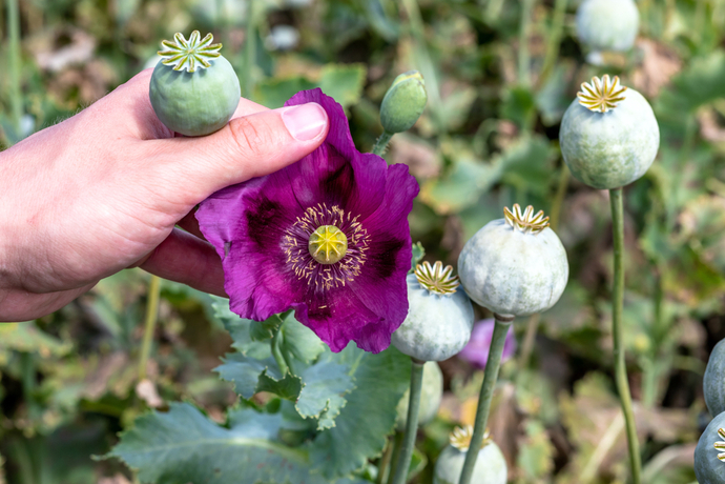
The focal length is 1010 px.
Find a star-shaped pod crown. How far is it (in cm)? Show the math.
Pixel: (189, 52)
Opposite edges: (159, 54), (221, 47)
Size in the image = sqrt((221 - 159)^2 + (54 - 47)^2) = 62 px
Real size: about 2.2 cm
Distance from the camera = focal length * real size / size in the image = 1010 * 2.2 / 62 = 35.8 cm
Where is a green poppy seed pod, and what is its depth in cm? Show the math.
Pixel: (608, 135)
Opposite edges: (608, 76), (608, 188)
Size in the image = 188 - 76 = 112 px
Real size: about 4.2 cm
Distance from the camera = focal length * real size / size in the image = 1010 * 4.2 / 112 = 37.9 cm
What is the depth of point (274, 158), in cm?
37.6
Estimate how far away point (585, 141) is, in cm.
37.9
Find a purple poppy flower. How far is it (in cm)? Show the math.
Pixel: (318, 240)
Opposite edges: (285, 103), (373, 351)
Size in the image = sqrt((373 - 285)^2 + (351 - 103)^2) = 263 px
Real size: about 10.0 cm
Distance from the camera = focal length * real size / size in the image = 1010 * 10.0 / 263 = 38.4 cm
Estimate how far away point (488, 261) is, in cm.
35.7
